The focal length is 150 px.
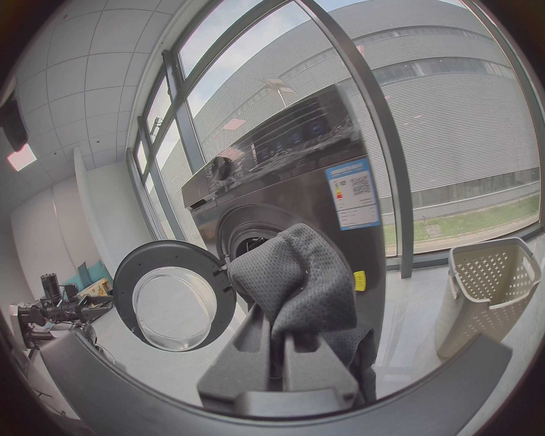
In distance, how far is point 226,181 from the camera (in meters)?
0.342

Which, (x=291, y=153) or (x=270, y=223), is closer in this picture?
(x=291, y=153)

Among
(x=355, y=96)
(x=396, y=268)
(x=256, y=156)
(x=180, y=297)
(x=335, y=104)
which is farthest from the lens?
(x=396, y=268)

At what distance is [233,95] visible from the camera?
0.965 meters

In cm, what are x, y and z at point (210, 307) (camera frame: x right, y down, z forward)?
(-23.1, 32.9, 46.1)

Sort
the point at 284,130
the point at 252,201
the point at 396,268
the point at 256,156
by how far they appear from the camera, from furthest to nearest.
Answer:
the point at 396,268
the point at 252,201
the point at 256,156
the point at 284,130

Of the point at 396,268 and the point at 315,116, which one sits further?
the point at 396,268

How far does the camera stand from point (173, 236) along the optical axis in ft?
8.374

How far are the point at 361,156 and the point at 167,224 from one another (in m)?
3.288

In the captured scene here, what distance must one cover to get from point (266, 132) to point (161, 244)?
456 mm

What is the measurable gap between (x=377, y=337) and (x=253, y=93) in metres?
1.438

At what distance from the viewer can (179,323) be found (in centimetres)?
39.0

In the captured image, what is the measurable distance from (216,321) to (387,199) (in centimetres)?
98.5

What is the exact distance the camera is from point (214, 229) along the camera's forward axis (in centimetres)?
47.2

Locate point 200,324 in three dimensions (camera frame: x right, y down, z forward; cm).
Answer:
(-25.6, 37.5, 41.7)

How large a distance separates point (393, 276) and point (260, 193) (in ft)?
3.092

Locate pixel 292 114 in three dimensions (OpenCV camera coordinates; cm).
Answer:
(3.2, -17.2, 21.5)

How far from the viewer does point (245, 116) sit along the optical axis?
983mm

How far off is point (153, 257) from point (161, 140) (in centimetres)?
236.7

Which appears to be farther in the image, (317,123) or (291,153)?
(291,153)

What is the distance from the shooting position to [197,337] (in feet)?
1.288

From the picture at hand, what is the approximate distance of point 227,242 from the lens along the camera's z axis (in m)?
0.475

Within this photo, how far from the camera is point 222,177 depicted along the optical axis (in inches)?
13.04
